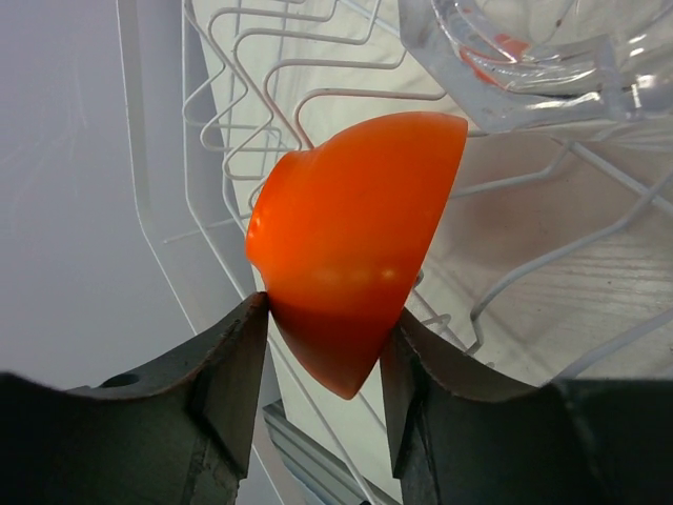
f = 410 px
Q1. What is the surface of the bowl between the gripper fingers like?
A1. Smooth and plain, with a slight shine

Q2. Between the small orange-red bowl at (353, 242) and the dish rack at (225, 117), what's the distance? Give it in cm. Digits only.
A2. 35.1

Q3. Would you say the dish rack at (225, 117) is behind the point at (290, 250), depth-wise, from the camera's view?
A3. Yes

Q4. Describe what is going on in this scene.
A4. A dark two-fingered gripper is at an orange bowl, which is tilted on its side by a white wire rack. A clear, see-through item with some red on it is at the top right. A plain grey surface fills the left side.

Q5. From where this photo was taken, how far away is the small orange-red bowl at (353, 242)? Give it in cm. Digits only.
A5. 11.7

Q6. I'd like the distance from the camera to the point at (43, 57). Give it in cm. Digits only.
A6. 37.3

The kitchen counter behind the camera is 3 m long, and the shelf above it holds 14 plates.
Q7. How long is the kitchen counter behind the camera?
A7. 3 m

